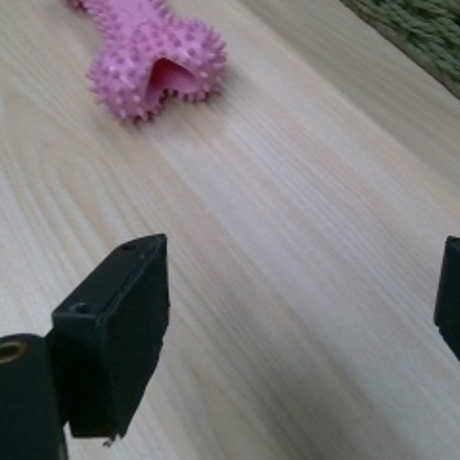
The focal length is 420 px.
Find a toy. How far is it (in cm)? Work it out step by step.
Pixel: (154, 52)
Edges: (92, 61), (225, 61)
Apparent span = 225 - 92 = 133 px
Real span ≈ 5.4 cm
Depth = focal length · real span / apparent span = 420 · 5.4 / 133 = 17.1 cm
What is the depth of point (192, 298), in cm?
15.1
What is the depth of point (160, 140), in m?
0.18
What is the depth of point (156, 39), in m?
0.17
